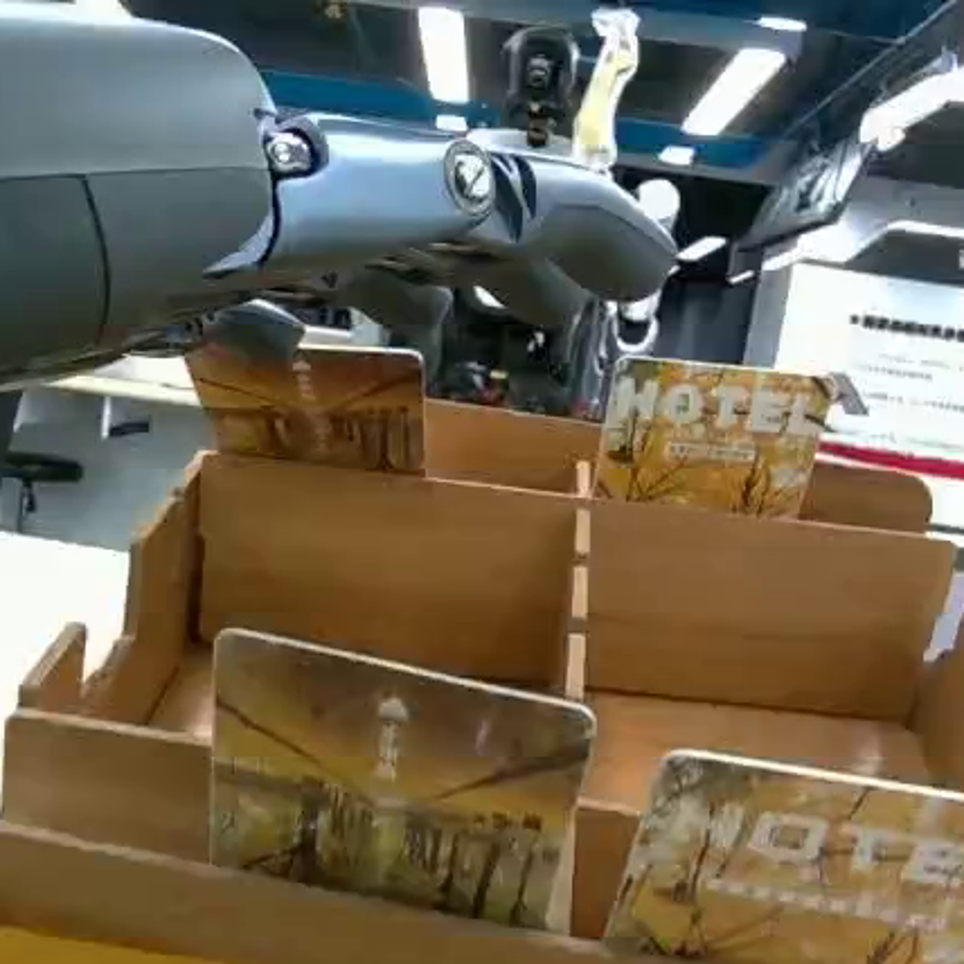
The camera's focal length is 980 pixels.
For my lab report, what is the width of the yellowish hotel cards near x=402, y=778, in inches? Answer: 2.0 in
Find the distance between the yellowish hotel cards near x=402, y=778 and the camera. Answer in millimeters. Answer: 134 mm
